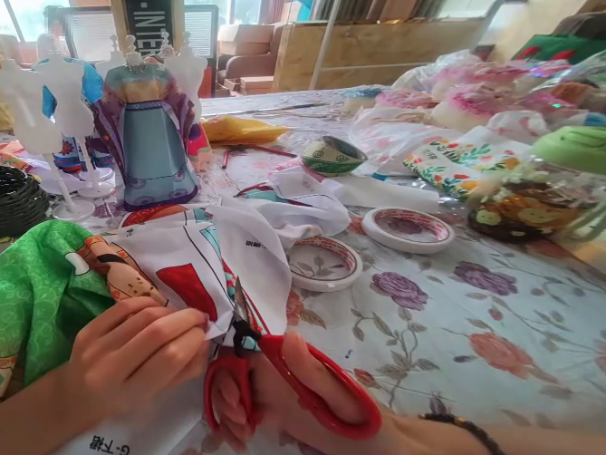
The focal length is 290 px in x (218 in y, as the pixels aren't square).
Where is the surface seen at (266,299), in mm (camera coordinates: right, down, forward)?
(-35, 90, 286)

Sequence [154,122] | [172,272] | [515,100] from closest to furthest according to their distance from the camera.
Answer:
[172,272]
[154,122]
[515,100]

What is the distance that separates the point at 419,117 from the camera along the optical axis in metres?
0.73

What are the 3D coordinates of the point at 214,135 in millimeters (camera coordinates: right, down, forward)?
(-182, -267, 600)

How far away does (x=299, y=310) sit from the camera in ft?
0.99

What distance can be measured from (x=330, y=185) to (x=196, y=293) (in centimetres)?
32.9

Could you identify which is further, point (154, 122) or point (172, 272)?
point (154, 122)

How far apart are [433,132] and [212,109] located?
622 millimetres

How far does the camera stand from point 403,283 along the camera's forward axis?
14.45 inches

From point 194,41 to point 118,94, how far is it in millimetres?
3321

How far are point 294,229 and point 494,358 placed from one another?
0.20m

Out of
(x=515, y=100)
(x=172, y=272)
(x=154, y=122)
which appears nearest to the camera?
(x=172, y=272)

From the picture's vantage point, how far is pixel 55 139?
0.25 m

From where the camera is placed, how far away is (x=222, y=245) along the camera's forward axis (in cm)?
30.0

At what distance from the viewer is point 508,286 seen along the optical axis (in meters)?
0.40

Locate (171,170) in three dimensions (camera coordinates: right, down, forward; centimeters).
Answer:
(-16.3, -9.8, 34.4)

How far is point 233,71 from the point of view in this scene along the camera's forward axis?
10.488 feet

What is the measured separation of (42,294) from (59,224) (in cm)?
8.9

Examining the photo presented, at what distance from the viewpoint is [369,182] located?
19.77 inches

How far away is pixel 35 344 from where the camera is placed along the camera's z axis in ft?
0.52

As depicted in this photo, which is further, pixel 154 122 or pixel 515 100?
pixel 515 100

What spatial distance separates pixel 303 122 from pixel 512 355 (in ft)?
2.43
